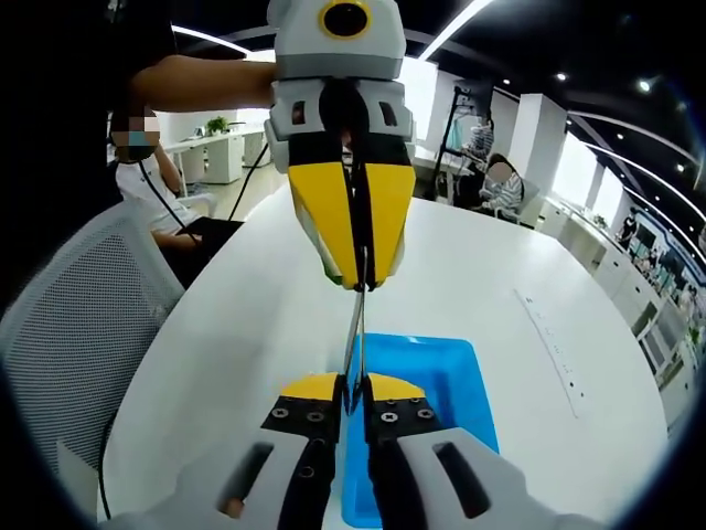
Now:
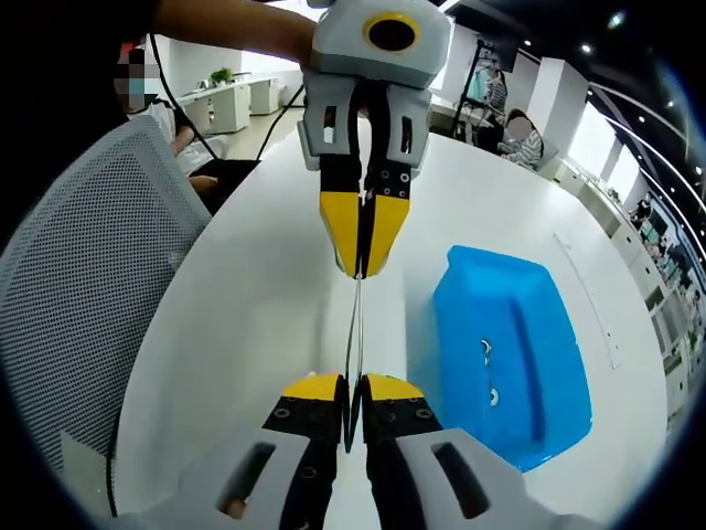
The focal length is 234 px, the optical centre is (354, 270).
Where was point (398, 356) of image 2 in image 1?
hidden
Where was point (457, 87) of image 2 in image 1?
[437, 137]
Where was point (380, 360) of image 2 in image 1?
hidden
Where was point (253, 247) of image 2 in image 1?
[212, 326]
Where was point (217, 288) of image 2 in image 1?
[184, 357]
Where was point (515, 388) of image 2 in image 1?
hidden
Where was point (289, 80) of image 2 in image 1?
hidden
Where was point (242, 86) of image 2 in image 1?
[235, 137]
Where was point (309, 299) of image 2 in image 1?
[248, 373]
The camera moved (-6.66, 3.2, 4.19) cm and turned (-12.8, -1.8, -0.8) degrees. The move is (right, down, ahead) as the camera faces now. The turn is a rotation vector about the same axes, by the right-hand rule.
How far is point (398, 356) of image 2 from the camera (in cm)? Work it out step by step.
Match in image 1: hidden, so can't triangulate
Estimated depth ≈ 16.3 cm
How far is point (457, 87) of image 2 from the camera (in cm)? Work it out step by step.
Match in image 1: (437, 137)
Lens distortion: too large to triangulate
Estimated depth ≈ 272.6 cm
